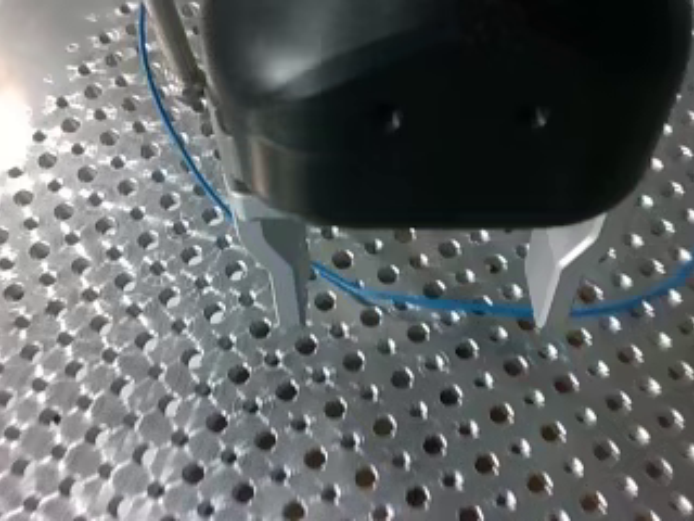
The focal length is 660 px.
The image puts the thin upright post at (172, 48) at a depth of 11.3 inches.
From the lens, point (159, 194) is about 11.5 inches away.
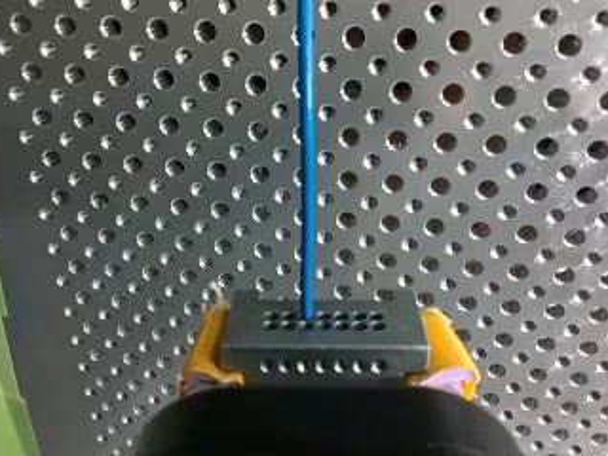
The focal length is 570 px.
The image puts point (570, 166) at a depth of 9.3 inches.
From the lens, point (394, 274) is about 10.8 inches away.
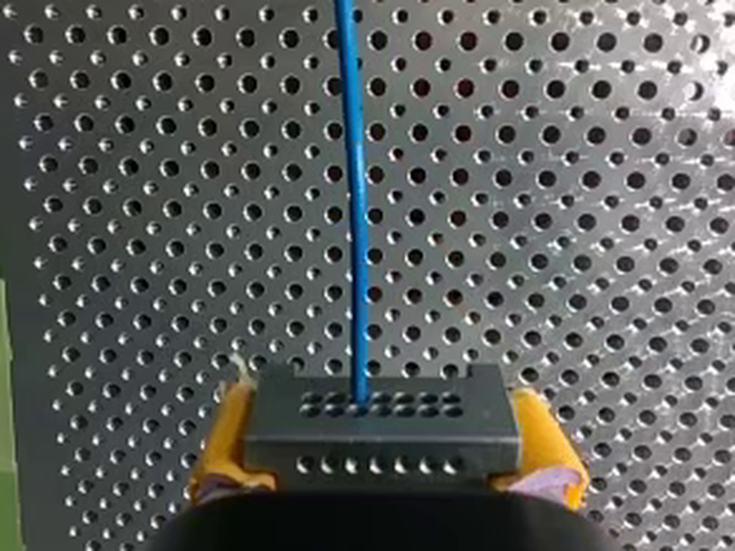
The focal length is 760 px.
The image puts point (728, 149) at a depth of 13.6 inches.
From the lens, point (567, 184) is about 14.0 inches away.
